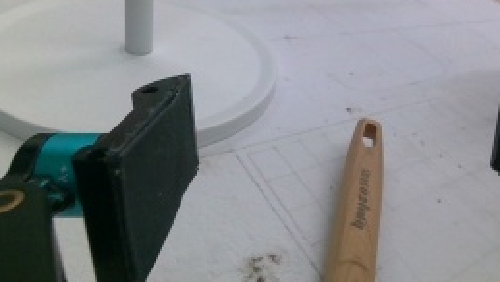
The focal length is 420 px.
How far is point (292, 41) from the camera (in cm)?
40.7
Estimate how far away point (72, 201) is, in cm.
7.2
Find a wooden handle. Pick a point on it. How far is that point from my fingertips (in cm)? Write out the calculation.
Where the fingertips would meet: pixel (340, 108), depth ≈ 11.4 cm
Wooden handle: pixel (354, 238), depth ≈ 19.7 cm
Ahead = object depth − fingertip depth = 19.7 − 11.4 = 8.3 cm
Right of the fingertips ≈ 1.3 cm
Down from the fingertips ≈ 6.7 cm
Distance = √(ahead² + right² + down²) = √(8.3² + 1.3² + 6.7²) = 10.7 cm
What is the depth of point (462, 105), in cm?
37.4
